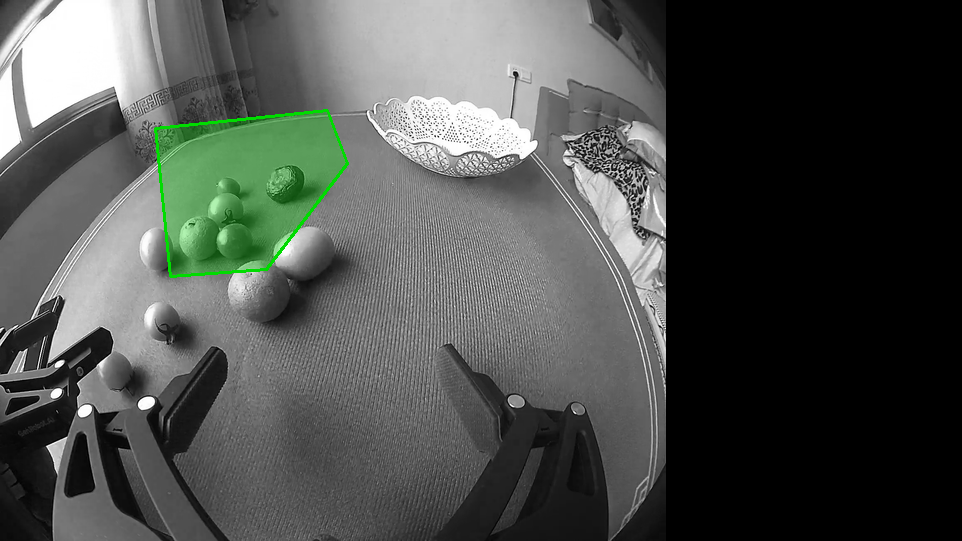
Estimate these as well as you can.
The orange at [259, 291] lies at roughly 14.4 centimetres from the camera.
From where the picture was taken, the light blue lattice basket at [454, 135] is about 31.6 centimetres away.
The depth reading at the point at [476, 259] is 17.5 centimetres.
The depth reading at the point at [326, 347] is 14.8 centimetres.
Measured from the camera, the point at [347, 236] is 20.7 centimetres away.
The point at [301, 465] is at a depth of 10.3 centimetres.
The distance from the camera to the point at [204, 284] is 19.1 centimetres.
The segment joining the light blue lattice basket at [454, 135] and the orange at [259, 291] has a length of 36.2 centimetres.
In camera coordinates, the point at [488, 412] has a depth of 6.1 centimetres.
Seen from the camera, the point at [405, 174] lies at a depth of 26.7 centimetres.
